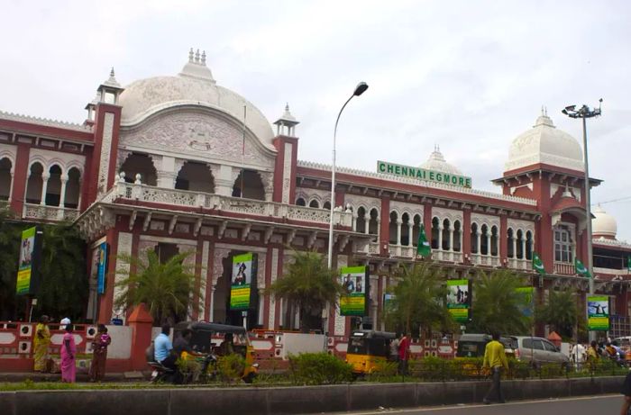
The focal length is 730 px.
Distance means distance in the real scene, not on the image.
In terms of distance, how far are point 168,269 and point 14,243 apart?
24.4ft

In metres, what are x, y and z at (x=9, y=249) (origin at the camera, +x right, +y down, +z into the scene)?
(-11.46, 1.59, 27.30)

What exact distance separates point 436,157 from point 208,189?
72.3ft

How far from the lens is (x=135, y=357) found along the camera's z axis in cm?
2083

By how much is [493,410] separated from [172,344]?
22.4ft

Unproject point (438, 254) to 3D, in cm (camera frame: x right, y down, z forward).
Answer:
(688, 262, 4078)

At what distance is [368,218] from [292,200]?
6023 millimetres

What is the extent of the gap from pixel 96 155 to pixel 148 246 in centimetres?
533

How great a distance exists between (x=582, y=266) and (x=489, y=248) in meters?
5.89

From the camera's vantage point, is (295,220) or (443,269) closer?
(295,220)

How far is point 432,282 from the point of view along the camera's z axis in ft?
100

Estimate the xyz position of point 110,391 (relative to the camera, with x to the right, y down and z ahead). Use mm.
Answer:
(-3034, 2720, 10781)

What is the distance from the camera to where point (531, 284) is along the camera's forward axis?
43344 millimetres

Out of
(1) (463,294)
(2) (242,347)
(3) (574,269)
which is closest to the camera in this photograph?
(2) (242,347)

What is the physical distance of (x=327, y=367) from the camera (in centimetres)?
1403

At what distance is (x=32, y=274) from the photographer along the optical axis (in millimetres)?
19875

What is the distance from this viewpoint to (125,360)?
20.8m

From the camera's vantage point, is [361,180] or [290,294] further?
[361,180]

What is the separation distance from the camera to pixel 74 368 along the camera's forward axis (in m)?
17.3

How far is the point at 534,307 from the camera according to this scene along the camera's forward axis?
1549 inches

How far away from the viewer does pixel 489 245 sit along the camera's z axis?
43.3 m

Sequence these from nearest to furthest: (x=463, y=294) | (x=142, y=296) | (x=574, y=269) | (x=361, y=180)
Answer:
(x=142, y=296) < (x=463, y=294) < (x=361, y=180) < (x=574, y=269)

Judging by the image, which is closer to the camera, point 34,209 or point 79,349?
point 79,349
